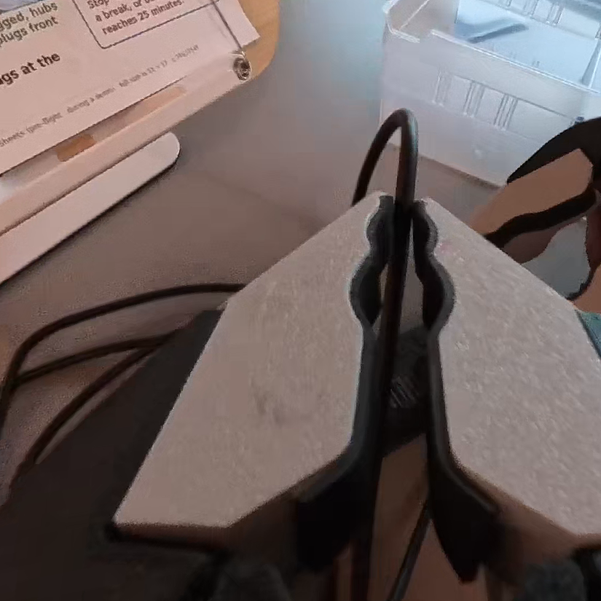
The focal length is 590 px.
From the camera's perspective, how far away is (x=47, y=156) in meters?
0.271

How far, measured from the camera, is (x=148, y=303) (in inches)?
13.20

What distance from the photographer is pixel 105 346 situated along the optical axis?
31.1cm

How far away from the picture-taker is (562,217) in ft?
0.871

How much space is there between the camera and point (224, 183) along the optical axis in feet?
1.308
